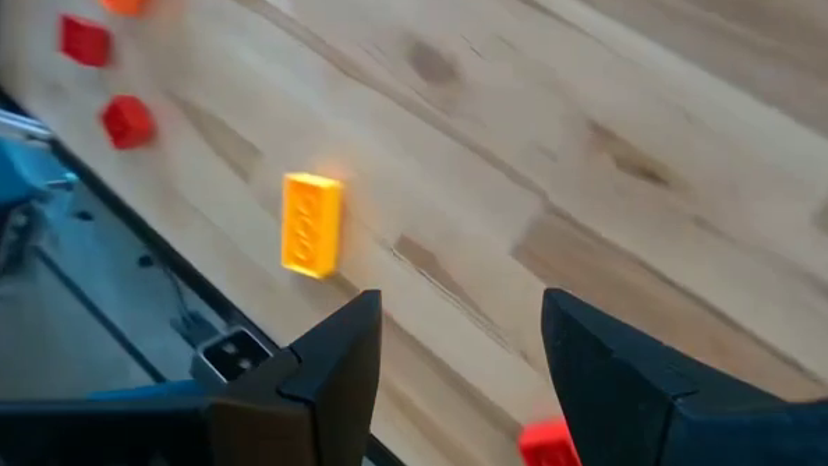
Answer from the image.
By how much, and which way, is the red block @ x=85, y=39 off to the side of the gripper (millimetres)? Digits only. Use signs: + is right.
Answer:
-289
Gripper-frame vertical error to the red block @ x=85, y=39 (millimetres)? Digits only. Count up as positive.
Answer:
+73
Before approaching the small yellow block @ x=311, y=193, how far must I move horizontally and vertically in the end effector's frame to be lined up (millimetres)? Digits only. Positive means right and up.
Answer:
-85, -26
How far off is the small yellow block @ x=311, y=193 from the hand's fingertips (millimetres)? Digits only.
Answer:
209
